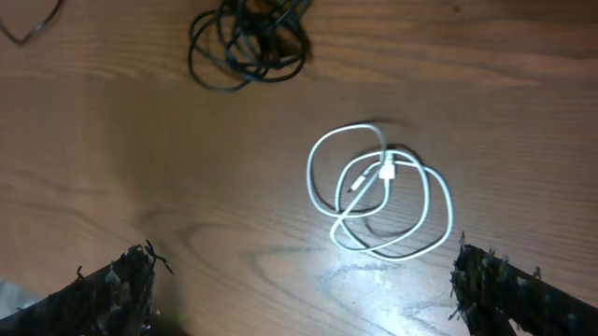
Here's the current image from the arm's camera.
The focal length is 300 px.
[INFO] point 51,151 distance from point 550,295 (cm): 69
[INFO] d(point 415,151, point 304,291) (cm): 20
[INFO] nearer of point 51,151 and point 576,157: point 576,157
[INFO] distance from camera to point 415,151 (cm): 28
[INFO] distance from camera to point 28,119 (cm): 56
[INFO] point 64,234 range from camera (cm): 56
